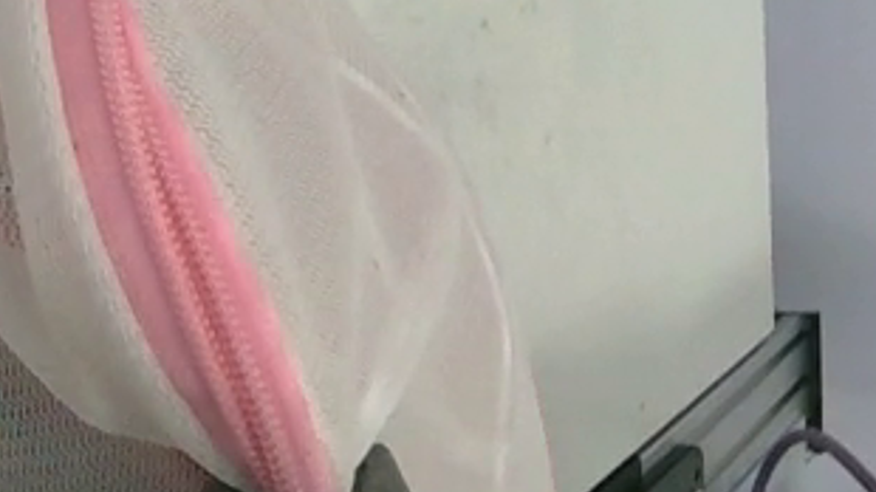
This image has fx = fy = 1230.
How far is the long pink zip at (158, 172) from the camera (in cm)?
12.5
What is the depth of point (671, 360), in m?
0.581
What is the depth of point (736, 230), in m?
0.648
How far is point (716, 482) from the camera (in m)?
0.640
